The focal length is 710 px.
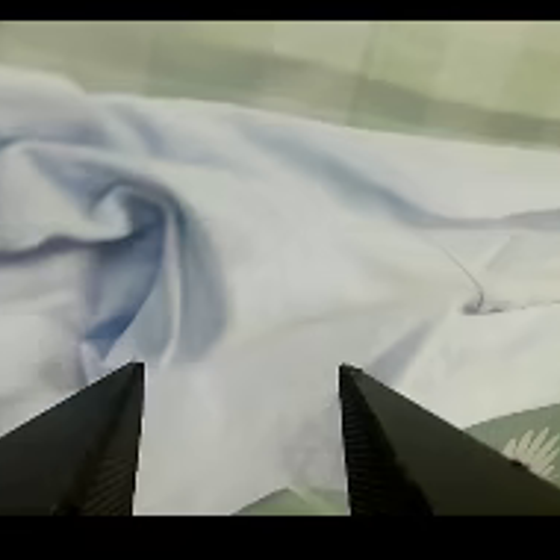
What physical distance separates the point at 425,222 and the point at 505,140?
5.4cm

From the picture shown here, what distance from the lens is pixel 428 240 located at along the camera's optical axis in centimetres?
32.5

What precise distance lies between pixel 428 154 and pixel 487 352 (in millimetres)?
152

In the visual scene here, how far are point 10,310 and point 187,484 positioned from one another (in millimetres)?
127

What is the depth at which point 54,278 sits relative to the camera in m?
0.220

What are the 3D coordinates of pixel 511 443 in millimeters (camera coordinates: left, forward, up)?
(-152, 473, -108)

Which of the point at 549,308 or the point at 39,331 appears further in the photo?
the point at 549,308

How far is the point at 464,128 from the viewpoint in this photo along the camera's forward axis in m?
0.304

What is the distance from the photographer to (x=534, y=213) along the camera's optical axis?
14.39 inches

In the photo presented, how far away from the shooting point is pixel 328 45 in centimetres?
24.3

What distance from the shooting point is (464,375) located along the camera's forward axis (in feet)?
1.309

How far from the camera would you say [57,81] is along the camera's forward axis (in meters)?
0.193

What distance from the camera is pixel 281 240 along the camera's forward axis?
0.886 ft

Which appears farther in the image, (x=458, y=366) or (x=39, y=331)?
(x=458, y=366)

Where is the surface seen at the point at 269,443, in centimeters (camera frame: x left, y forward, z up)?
(0.5, 32.6, -7.5)

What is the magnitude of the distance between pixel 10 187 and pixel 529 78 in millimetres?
227

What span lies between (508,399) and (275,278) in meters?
0.231

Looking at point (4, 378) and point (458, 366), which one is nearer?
point (4, 378)

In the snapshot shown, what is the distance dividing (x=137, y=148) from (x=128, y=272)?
0.140ft

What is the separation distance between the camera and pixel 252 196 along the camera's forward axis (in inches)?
9.94

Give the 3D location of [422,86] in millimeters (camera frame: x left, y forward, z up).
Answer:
(-56, 279, 75)
